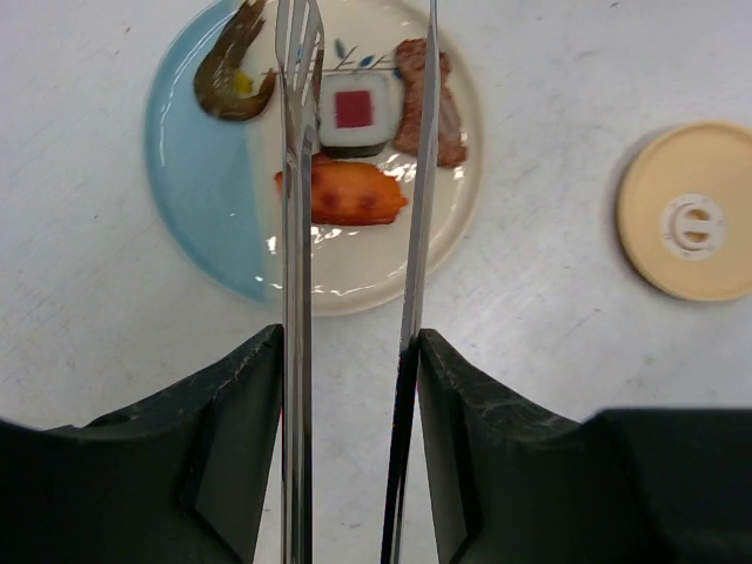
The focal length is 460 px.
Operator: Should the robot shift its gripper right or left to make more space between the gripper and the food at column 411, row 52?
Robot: left
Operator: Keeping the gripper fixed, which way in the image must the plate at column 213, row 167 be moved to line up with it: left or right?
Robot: right
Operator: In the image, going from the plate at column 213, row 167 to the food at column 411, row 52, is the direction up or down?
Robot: up
